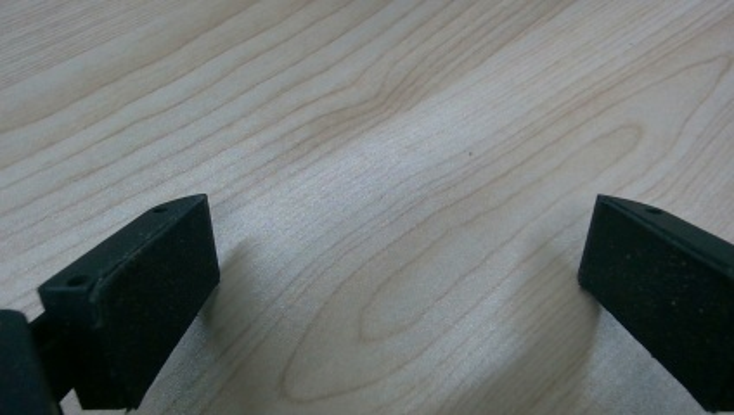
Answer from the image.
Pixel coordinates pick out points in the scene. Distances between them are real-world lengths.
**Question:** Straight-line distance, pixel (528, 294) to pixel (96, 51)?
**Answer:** about 15.6 cm

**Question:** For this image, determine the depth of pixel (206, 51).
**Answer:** about 12.7 cm

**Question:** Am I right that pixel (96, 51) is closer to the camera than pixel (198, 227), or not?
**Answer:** no

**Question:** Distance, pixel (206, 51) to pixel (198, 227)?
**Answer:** about 7.9 cm

